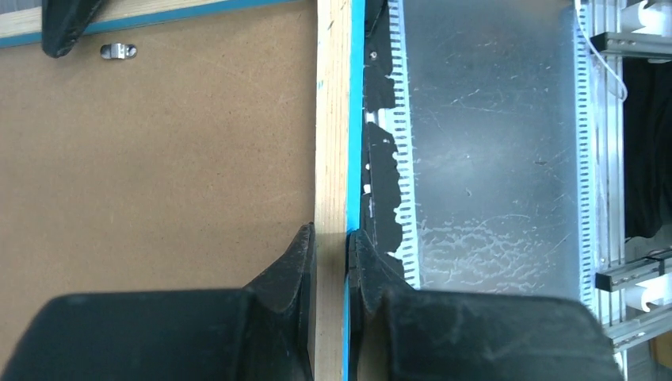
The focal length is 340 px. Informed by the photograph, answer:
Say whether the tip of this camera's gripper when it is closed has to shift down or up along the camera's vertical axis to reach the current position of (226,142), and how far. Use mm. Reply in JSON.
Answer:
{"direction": "up", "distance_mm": 43}

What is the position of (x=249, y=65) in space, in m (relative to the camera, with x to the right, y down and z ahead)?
(-0.043, -0.063, 0.169)

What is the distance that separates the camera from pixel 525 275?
56.2cm

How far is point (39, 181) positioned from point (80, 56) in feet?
0.255

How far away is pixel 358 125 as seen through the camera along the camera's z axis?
0.144 meters

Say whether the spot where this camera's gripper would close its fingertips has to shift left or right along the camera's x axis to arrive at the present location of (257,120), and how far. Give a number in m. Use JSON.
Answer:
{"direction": "left", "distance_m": 0.036}

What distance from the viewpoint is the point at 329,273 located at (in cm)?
14.0

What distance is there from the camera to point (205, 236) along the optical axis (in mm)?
174

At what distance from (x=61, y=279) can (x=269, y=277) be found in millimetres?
182

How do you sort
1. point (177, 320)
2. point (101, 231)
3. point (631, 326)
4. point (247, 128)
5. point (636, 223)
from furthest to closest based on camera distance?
point (636, 223) > point (631, 326) > point (101, 231) > point (247, 128) > point (177, 320)

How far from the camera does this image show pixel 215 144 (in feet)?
0.568

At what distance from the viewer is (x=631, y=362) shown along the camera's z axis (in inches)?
26.45

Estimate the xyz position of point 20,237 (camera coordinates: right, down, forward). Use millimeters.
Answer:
(-192, 27, 206)

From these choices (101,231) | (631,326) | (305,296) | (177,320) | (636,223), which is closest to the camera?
(177,320)

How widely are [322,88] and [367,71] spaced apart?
335mm

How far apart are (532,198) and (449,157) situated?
0.179 metres

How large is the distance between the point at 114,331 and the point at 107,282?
0.636 ft

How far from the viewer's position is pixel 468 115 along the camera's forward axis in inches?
20.09

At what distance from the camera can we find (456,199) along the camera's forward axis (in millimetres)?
508

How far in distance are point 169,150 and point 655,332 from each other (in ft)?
2.932

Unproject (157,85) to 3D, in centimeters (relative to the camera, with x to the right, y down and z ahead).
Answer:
(-9.5, -5.7, 18.1)

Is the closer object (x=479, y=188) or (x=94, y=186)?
(x=94, y=186)

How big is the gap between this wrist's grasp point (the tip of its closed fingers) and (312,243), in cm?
2.8

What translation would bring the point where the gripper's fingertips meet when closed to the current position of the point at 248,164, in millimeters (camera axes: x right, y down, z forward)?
(-41, -32, 19)

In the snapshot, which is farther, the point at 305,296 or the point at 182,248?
the point at 182,248

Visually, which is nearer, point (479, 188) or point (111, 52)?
point (111, 52)

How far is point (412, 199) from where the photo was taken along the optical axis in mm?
484
